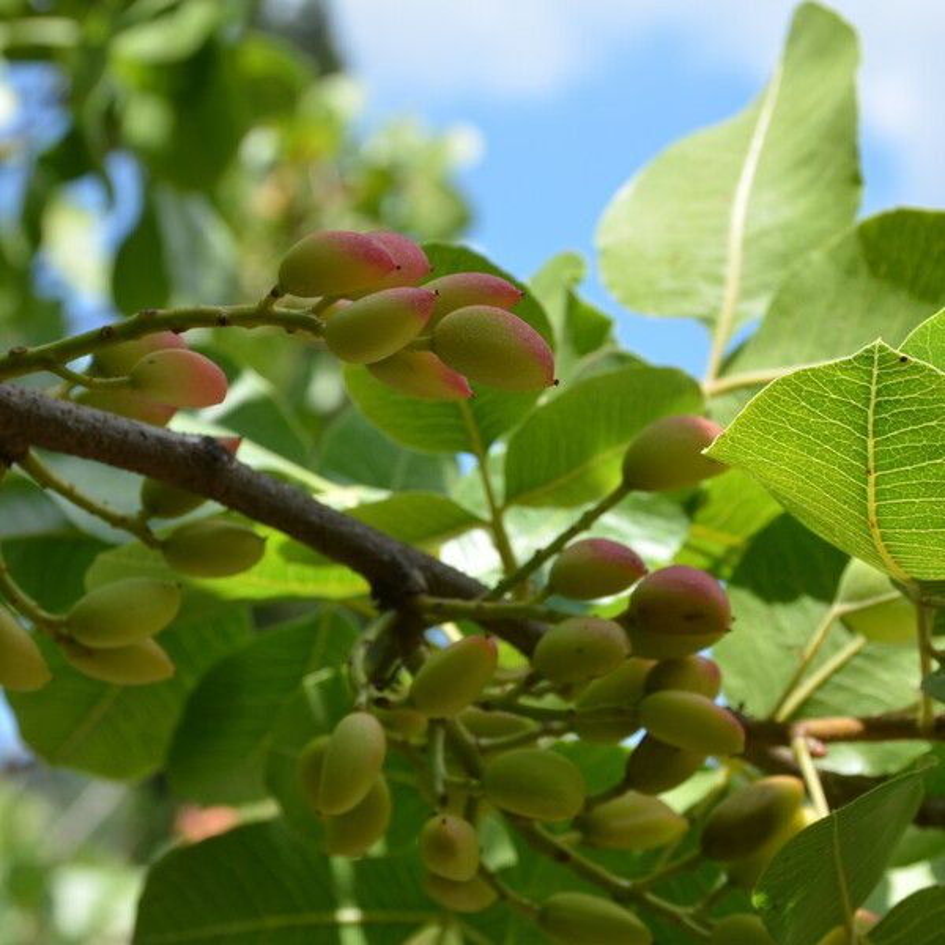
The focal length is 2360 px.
the red-tinged pistachio near (495,348) long side:
1.9 centimeters
the red-tinged pistachio near (495,348) width, estimated:
1.1 centimeters
the midrib of leaf near (741,229) distance from lens:
50.0 centimeters
the green leaf near (249,583) depth estimate:
44.5 centimeters
